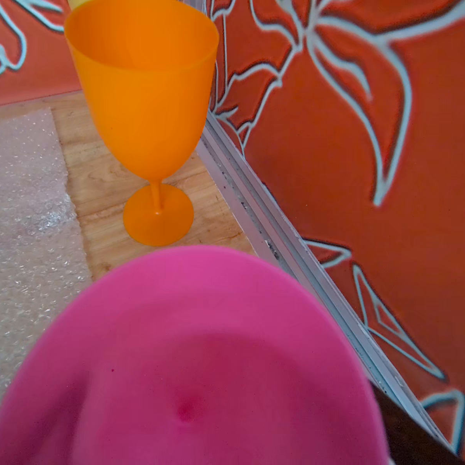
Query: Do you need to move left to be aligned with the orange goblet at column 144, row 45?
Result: Yep
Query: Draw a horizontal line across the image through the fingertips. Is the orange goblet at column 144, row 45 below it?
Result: Nope
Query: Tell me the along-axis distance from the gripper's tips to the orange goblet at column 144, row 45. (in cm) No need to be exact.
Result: Approximately 15 centimetres
